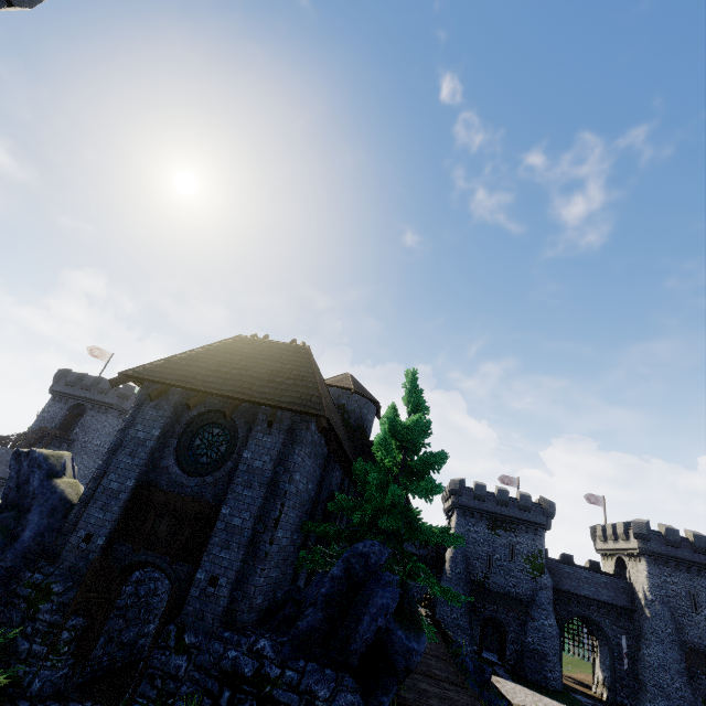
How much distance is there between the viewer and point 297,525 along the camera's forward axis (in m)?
10.8

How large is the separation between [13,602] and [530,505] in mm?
44867

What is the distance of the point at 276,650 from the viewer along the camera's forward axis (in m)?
7.85

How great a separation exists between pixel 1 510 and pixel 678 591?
54879mm

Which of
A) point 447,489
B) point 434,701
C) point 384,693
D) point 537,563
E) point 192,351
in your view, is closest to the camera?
point 384,693

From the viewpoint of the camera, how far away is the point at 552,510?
40.7 m

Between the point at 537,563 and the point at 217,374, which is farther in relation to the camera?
the point at 537,563

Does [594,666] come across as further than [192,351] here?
Yes

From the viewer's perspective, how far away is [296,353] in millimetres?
13094

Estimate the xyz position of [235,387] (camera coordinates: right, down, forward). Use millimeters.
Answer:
(-3666, 1084, 11016)

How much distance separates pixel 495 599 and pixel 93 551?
41.4 m

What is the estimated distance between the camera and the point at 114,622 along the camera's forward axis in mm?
9469

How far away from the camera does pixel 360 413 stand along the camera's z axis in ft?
79.1

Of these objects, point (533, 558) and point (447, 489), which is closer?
point (533, 558)

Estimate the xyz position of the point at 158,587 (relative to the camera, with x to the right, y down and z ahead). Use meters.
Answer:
(-6.23, 7.50, 11.29)

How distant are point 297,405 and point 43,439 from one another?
4720 cm

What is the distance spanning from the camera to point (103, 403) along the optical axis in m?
42.4

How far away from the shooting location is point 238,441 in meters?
10.5

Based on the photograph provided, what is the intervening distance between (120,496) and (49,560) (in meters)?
2.28

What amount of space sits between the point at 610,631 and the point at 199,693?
161ft

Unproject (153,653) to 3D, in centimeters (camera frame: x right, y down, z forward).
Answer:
(-436, 658, 772)

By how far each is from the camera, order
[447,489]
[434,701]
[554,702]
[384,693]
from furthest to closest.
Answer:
[447,489] > [554,702] > [434,701] > [384,693]

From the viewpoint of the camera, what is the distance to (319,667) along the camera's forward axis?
7.55 metres
